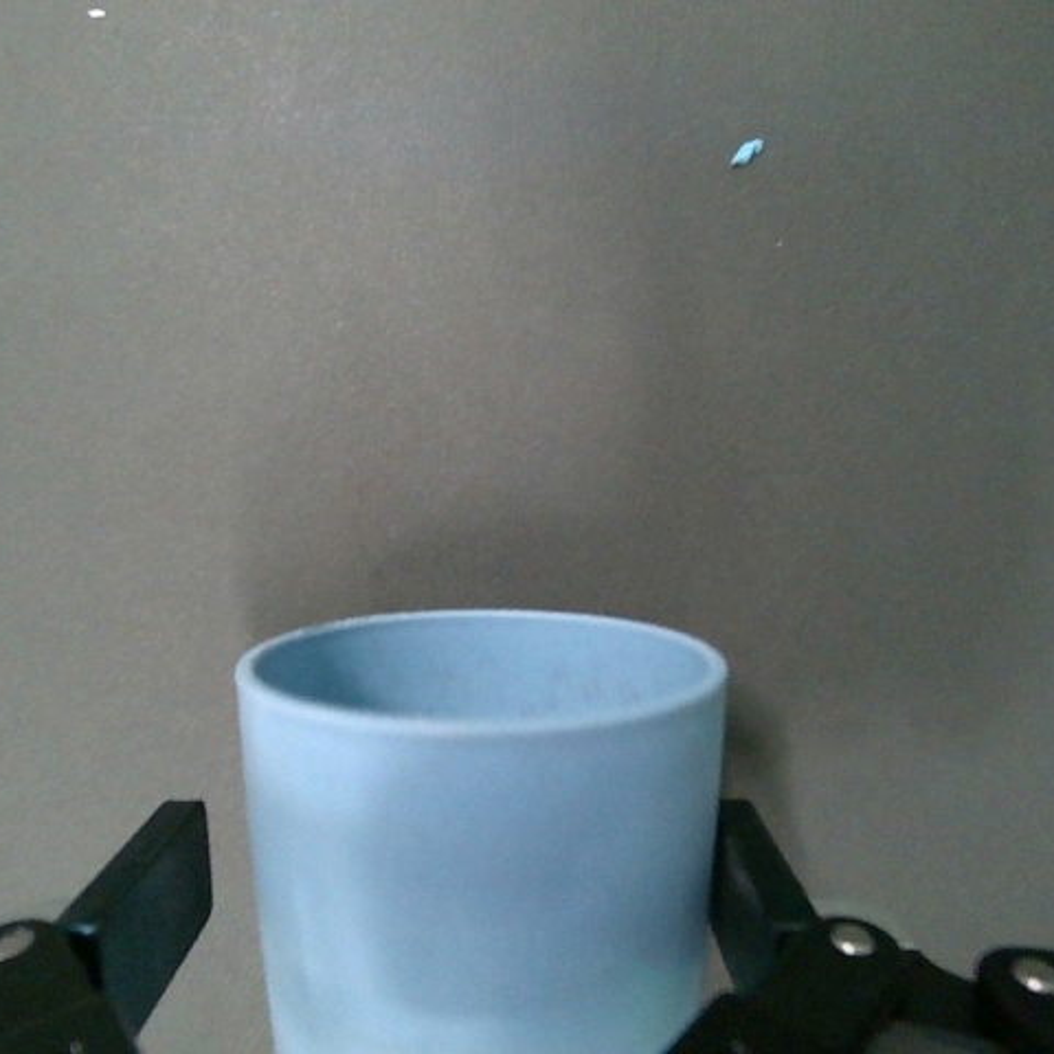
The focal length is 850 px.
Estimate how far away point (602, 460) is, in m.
0.184
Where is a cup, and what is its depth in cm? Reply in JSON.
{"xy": [484, 789], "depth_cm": 11.2}
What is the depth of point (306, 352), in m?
0.190
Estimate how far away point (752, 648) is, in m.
0.179
